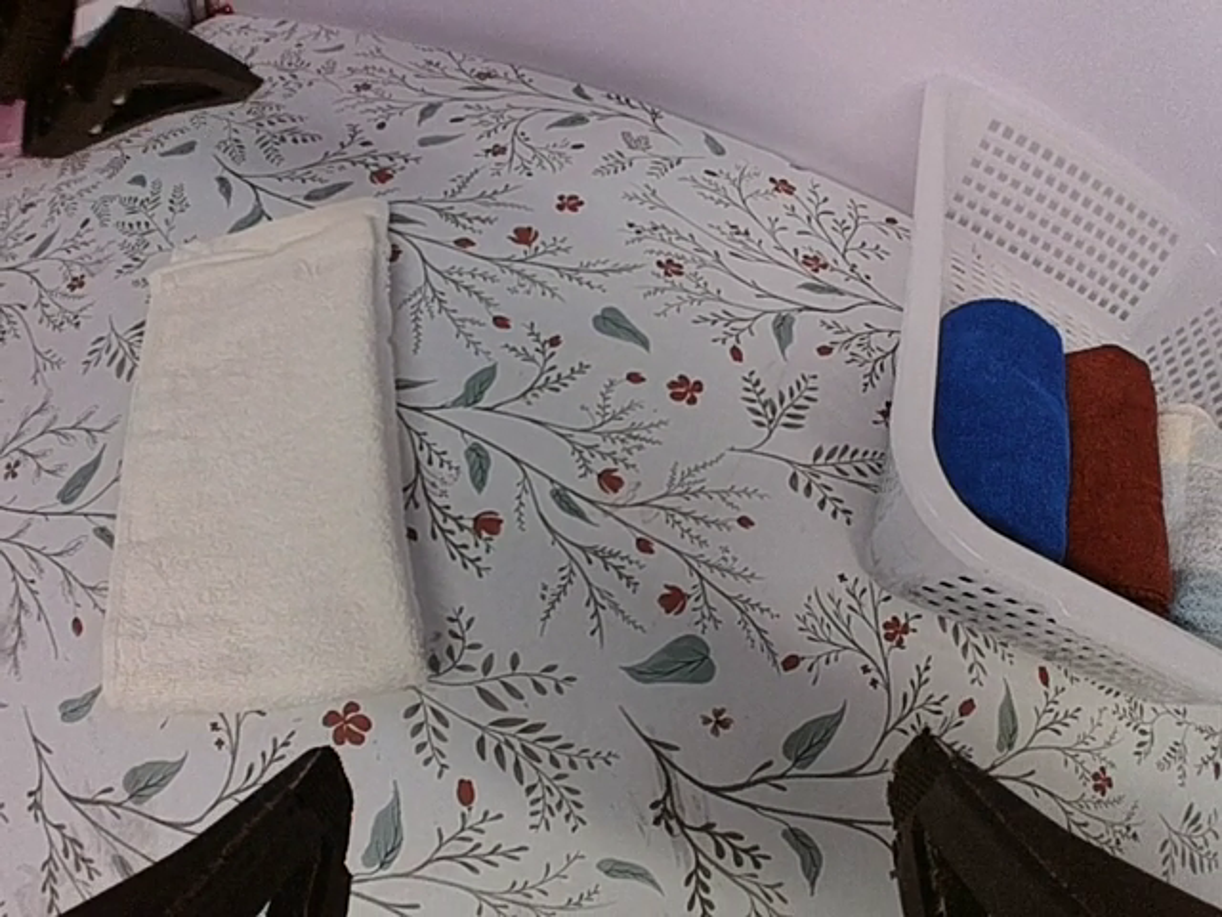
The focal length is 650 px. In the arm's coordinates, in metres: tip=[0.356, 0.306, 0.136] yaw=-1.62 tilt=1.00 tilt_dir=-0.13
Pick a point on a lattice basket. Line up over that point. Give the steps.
Lattice basket: at (1072, 211)
Going straight down, the gripper lands at: (575, 804)
Gap right in the picture ≈ 0.319 m
Gap up in the picture ≈ 0.309 m
Picture right, in the arm's axes = (cos(yaw), sin(yaw)) = (cos(-1.62), sin(-1.62)) = (-0.049, -0.999)
Picture up, in the arm's axes = (-sin(yaw), cos(yaw)) = (0.999, -0.049)
Move = gap right * picture right + gap up * picture up = 0.319 * (-0.049, -0.999) + 0.309 * (0.999, -0.049) = (0.293, -0.334) m
New position = tip + move = (0.356, 0.306) + (0.293, -0.334) = (0.649, -0.028) m
Distance to move = sqrt(0.293^2 + (-0.334)^2) = 0.444 m
Lined up before moving (within 0.02 m)? 0.444 >= 0.02, so no
